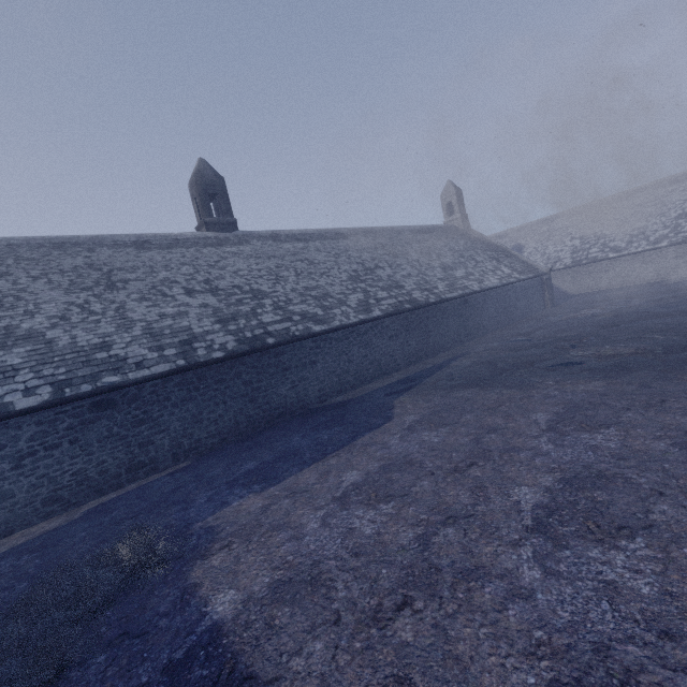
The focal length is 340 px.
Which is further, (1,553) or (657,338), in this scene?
(657,338)

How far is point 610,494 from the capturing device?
5.01 metres

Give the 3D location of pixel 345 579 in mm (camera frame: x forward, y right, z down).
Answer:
(4555, 21, 3124)

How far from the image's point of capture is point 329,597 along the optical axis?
432 cm

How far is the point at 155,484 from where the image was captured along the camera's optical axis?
30.8 ft

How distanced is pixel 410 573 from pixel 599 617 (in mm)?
1964

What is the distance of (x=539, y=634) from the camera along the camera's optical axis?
332cm

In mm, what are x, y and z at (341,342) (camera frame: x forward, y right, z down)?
(14891, -70, -23)

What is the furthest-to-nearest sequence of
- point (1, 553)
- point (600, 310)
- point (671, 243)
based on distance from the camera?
1. point (671, 243)
2. point (600, 310)
3. point (1, 553)

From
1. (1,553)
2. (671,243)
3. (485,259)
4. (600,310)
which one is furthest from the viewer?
(671,243)

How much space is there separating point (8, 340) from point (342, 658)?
11845 mm

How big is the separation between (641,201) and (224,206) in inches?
1524

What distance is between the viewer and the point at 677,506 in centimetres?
451

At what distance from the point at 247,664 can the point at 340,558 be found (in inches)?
64.8

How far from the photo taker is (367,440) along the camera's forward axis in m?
9.08

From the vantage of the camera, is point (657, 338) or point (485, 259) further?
point (485, 259)

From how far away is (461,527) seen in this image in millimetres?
5027

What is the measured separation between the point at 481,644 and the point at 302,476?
508 centimetres

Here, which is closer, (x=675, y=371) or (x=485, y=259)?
(x=675, y=371)

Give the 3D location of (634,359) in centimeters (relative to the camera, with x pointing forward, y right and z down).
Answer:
(1073, 911, 49)

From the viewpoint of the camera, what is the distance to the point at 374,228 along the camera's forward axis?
84.1 ft

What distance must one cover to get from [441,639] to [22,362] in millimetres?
11657

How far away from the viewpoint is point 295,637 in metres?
3.88
